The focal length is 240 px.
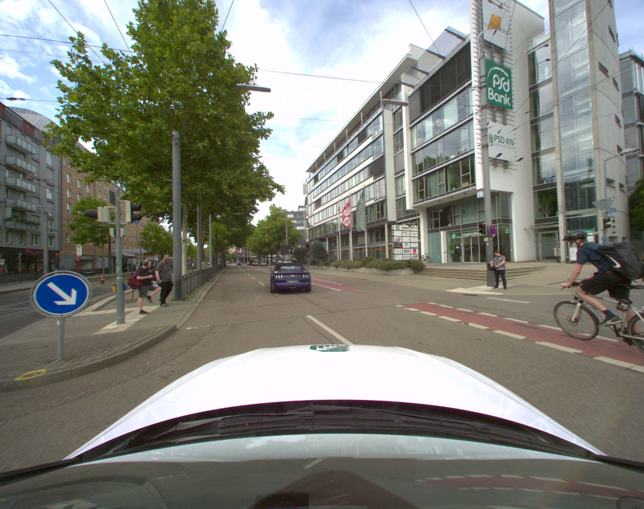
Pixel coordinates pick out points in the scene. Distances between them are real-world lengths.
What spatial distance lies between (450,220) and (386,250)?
37.6ft

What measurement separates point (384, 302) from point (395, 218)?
1111 inches

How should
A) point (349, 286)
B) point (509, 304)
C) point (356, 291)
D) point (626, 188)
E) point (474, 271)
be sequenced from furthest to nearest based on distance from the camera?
point (626, 188) > point (474, 271) > point (349, 286) > point (356, 291) > point (509, 304)

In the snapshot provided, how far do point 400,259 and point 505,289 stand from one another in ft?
31.3

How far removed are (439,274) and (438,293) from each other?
7638 mm

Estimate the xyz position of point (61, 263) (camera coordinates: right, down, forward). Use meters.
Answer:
(-46.72, 1.73, 42.46)

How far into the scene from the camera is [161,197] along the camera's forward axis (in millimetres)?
9936

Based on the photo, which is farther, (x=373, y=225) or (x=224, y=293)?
(x=373, y=225)

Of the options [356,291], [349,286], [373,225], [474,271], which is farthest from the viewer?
[373,225]

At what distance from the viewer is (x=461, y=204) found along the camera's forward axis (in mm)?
25252

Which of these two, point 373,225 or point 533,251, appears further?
point 373,225

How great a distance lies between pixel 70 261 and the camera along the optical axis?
37923 millimetres

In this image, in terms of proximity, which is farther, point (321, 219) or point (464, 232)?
point (321, 219)

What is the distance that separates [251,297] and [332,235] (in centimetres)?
4179

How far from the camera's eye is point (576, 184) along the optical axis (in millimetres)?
21926

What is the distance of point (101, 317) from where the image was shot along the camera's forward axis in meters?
7.13

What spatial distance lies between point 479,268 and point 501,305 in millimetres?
10223

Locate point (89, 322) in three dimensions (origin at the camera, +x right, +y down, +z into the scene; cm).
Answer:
(-647, 187, 659)

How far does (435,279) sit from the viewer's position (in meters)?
15.4

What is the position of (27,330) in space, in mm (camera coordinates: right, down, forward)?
(-7470, 1913, 6017)

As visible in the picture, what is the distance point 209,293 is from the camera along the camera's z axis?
1208 centimetres

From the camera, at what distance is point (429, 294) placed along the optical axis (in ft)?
33.3

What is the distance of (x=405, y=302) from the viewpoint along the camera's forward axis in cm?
827
